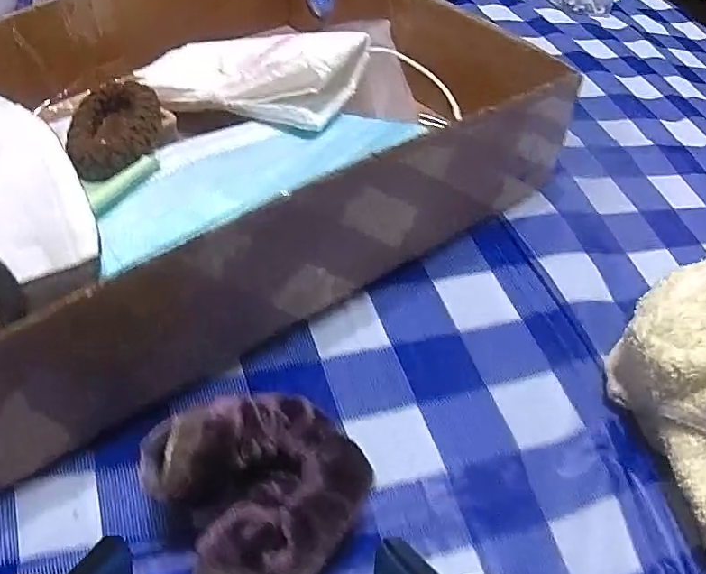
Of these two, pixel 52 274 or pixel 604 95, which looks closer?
pixel 52 274

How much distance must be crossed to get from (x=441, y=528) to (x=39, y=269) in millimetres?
152

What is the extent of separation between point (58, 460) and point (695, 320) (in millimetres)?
222

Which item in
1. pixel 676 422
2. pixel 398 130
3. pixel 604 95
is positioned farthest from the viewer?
pixel 604 95

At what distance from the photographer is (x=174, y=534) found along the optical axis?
189 millimetres

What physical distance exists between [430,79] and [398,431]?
0.682 ft

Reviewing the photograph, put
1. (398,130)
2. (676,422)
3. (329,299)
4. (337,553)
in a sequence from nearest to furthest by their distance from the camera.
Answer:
(337,553) → (676,422) → (329,299) → (398,130)

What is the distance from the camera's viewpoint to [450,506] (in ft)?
0.677

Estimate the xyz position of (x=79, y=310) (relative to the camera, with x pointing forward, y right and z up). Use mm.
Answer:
(165, -71, -5)

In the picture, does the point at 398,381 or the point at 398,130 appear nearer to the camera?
the point at 398,381

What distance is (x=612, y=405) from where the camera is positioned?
241 mm

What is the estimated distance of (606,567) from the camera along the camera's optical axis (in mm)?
196

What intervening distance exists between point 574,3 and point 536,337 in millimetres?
389

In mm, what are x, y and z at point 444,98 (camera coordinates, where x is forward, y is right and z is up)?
(353, 51, 102)

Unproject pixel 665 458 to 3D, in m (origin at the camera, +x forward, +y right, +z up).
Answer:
(0.226, 0.119, -0.059)

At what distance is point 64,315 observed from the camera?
0.162 m

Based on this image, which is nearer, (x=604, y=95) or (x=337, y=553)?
(x=337, y=553)

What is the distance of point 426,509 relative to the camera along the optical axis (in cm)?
20.5

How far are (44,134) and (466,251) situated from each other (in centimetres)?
18.3

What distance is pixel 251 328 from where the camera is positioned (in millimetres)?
226

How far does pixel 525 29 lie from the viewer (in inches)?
18.69

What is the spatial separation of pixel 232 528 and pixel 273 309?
8.4 centimetres

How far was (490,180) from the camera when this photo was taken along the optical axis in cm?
28.0
